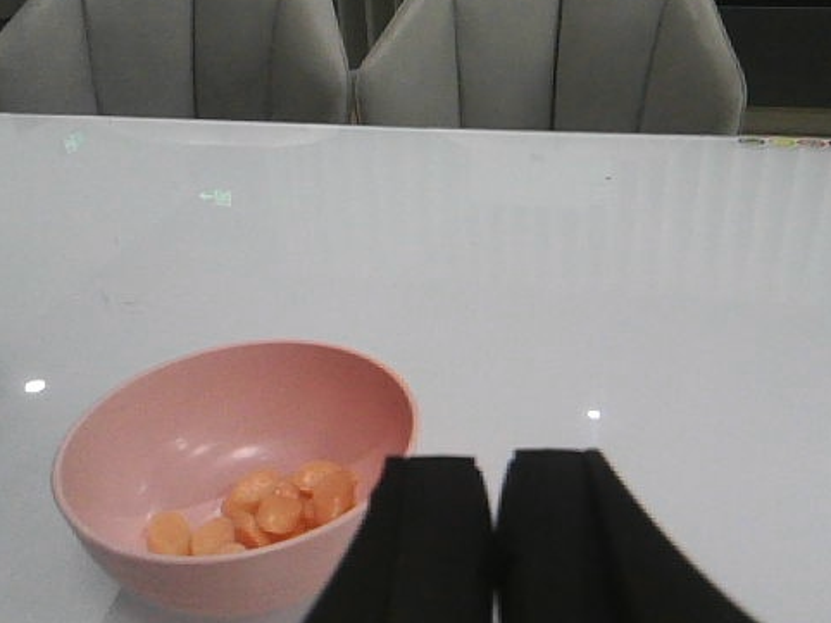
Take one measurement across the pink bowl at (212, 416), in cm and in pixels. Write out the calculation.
True span ≈ 12.9 cm
Edge pixels: (142, 596), (300, 343)
Span in pixels = √((300 − 142)² + (596 − 343)²) = 298 px
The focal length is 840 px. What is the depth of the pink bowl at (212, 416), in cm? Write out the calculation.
Depth = focal length × true span ÷ span in pixels = 840 × 12.9 ÷ 298 = 36.4 cm
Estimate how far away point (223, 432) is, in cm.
38.2
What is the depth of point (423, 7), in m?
1.052
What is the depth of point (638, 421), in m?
0.425
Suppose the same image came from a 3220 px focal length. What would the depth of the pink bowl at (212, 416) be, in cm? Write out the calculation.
Depth = focal length × true span ÷ span in pixels = 3220 × 12.9 ÷ 298 = 139.4 cm
